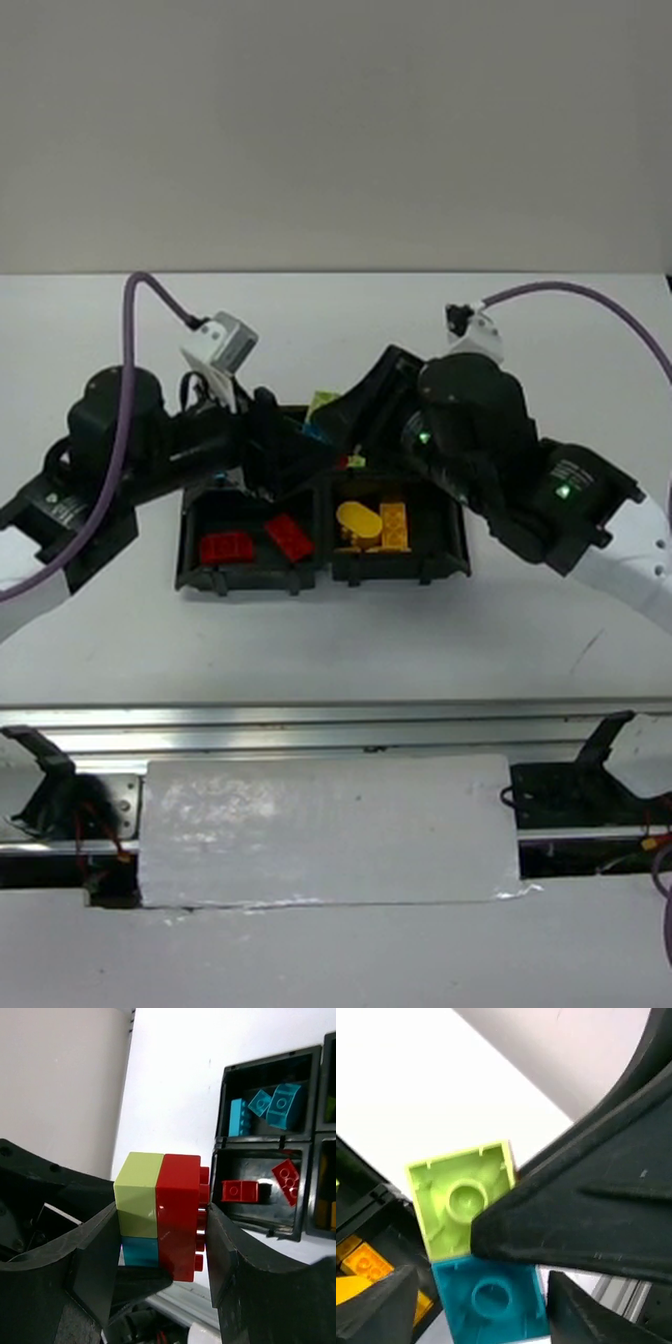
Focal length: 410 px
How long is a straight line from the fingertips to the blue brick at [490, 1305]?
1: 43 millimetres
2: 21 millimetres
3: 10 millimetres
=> 2
